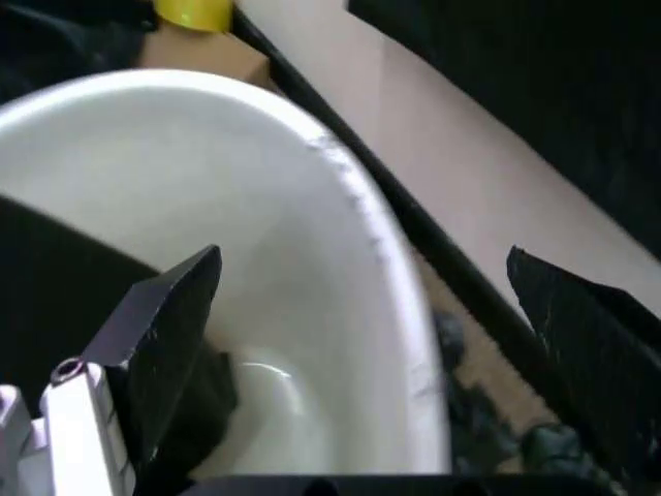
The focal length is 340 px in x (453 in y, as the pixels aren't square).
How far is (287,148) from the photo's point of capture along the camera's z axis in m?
0.171

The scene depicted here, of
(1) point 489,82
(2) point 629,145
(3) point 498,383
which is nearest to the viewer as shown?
(2) point 629,145

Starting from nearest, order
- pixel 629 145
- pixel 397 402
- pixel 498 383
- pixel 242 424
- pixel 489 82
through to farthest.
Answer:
pixel 397 402
pixel 629 145
pixel 489 82
pixel 242 424
pixel 498 383

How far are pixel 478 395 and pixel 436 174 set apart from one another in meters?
0.190

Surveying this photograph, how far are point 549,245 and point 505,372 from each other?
5.87 inches

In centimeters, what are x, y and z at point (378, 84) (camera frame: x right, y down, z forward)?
(5.8, -13.7, 36.7)

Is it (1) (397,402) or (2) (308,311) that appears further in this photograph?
(2) (308,311)

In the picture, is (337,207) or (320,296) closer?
(337,207)

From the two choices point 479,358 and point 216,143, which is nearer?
point 216,143

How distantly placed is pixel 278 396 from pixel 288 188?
6.12 inches

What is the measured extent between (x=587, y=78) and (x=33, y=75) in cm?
55.6

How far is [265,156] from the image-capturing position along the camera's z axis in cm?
18.2

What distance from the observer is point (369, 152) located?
42.9 cm

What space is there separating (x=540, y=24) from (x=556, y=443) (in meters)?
0.316

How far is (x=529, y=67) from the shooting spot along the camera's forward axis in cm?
20.2

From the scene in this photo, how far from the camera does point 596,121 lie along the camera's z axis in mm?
184

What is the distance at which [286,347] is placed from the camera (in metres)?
0.268

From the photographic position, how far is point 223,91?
176mm

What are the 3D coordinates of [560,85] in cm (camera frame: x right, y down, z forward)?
(13.6, -7.2, 19.2)

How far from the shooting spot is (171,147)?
0.642 feet

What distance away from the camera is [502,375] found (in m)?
0.378

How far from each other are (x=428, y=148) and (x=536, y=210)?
11.2cm

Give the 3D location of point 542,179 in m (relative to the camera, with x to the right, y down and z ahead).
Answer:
(0.171, -0.042, 0.262)
